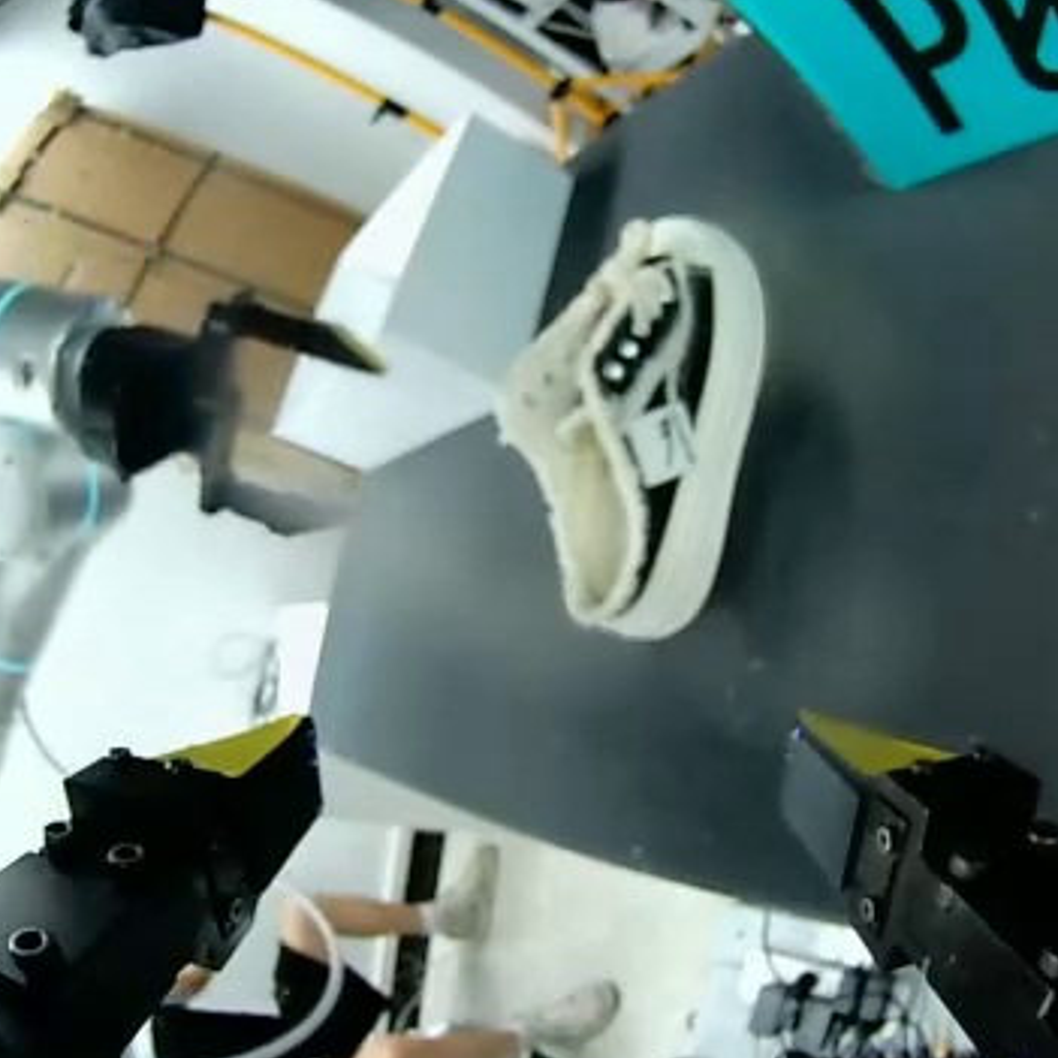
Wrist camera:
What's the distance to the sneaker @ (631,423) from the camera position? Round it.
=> 31 cm
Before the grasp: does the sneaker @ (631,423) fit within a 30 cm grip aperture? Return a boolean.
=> true
